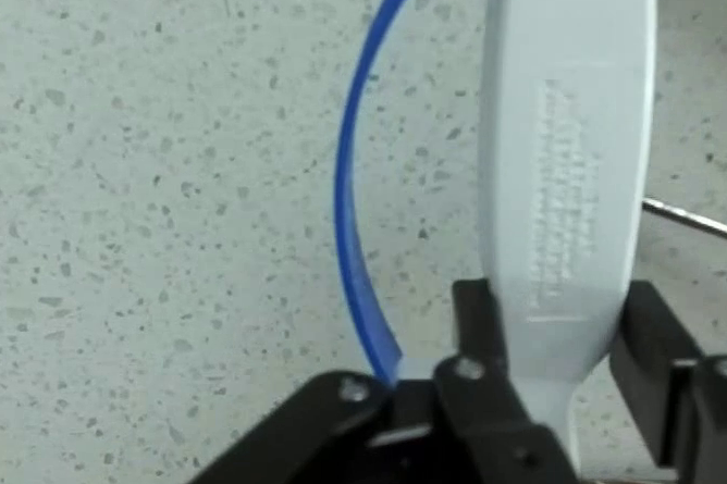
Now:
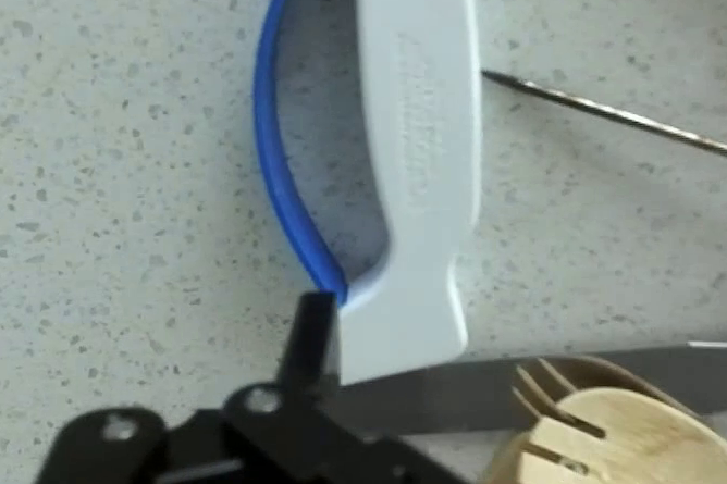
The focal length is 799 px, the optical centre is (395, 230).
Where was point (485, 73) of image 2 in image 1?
hidden
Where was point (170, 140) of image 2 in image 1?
[200, 220]
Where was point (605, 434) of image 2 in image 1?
out of view
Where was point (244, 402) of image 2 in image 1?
on the gripper
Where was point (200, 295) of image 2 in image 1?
[224, 384]
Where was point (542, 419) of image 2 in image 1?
out of view
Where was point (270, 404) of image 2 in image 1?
on the gripper
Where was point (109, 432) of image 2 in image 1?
on the gripper
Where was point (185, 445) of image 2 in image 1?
on the gripper
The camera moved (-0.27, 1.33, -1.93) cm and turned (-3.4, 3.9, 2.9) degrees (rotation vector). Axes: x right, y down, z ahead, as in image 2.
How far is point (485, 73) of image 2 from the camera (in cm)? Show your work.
Match in image 1: hidden, so can't triangulate
Estimated depth ~ 21.6 cm
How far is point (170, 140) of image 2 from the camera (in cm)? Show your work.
Match in image 1: (200, 220)
Lens distortion: small
Without the rotation = (200, 220) rotated by (3.4, -3.9, -2.9) degrees = (139, 183)
Parallax in y = 183 - 140 = 43 px
Pixels from centre = 183 - 230 = -47 px
Depth = (focal length * move down - pixels from centre * move ahead) / parallax = (799 * 1.33 - (-47) * (-1.93)) / 43 = (1062.67 - 90.71) / 43 = 971.96 / 43 = 22.6 cm
